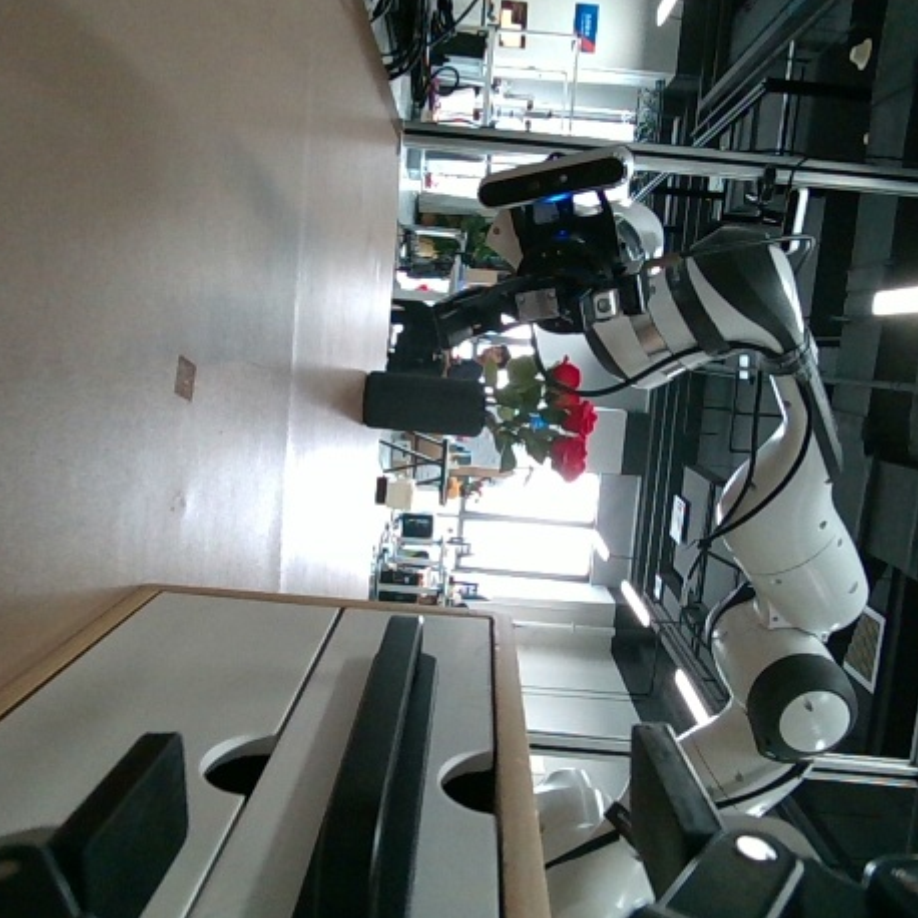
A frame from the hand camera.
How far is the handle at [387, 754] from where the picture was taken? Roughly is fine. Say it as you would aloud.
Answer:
two hundred twenty-two millimetres
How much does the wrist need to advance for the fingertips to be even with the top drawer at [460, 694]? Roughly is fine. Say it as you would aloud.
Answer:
one hundred sixty-five millimetres
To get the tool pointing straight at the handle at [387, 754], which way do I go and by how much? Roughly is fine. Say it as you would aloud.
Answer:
eleven millimetres left / thirty millimetres down
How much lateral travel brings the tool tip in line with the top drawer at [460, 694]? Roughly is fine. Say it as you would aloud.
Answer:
nine millimetres right
